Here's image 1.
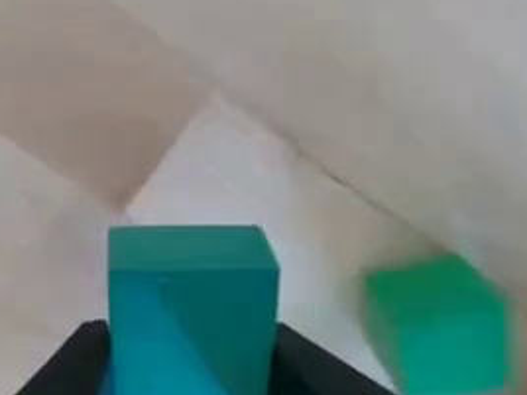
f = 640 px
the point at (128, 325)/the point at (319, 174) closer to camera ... the point at (128, 325)
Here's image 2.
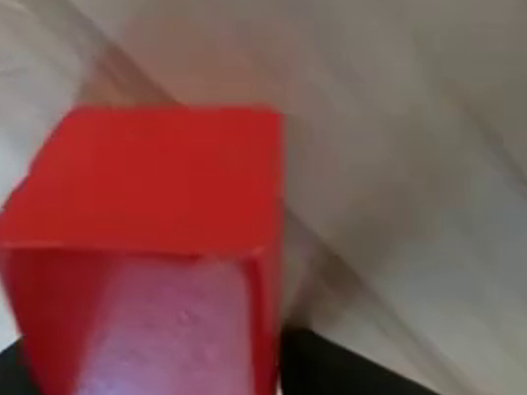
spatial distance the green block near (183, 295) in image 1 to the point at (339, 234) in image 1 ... 12.4 centimetres
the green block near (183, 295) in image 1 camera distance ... 8.6 centimetres
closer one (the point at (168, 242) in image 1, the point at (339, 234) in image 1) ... the point at (168, 242) in image 1
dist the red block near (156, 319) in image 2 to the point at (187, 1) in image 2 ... 3.7 centimetres
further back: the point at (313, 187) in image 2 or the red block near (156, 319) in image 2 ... the point at (313, 187) in image 2
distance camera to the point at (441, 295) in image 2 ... 10.1 centimetres
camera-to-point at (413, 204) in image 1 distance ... 20.7 centimetres
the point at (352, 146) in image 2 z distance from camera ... 8.7 centimetres
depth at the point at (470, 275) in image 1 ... 20.7 centimetres
